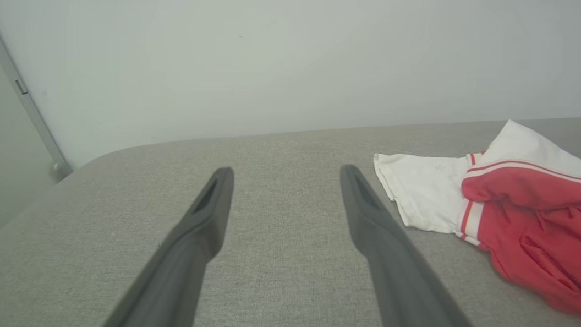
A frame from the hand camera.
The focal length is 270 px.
Tell me how far it is between pixel (345, 263) and the garment @ (543, 223). Give it in cm.
17 cm.
Tell me how far it is between pixel (109, 42) and pixel (482, 83). Give it in cm.
88 cm.
Tell me how far it is between pixel (179, 115) and pixel (146, 37). Give it in cm.
19 cm.
Tell me how far it is between pixel (563, 103) and pixel (510, 181). Give it in cm.
67 cm.
